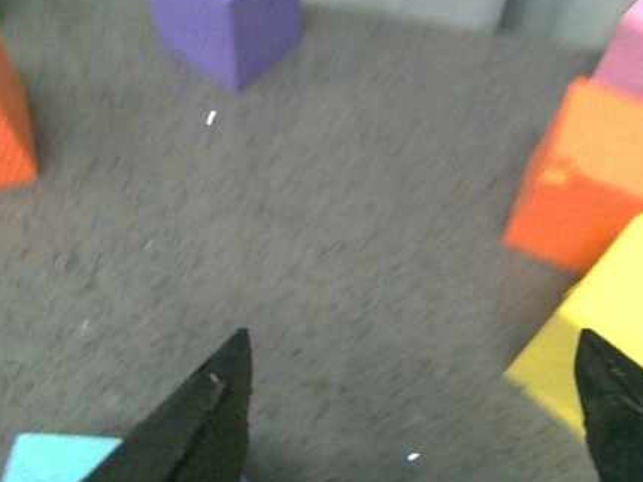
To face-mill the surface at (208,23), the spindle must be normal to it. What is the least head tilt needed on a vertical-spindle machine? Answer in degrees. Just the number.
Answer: 87
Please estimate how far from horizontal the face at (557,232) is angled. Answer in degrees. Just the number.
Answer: 85
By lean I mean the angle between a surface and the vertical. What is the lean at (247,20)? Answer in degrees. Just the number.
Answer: 6
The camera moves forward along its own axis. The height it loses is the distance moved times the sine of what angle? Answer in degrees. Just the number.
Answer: 56
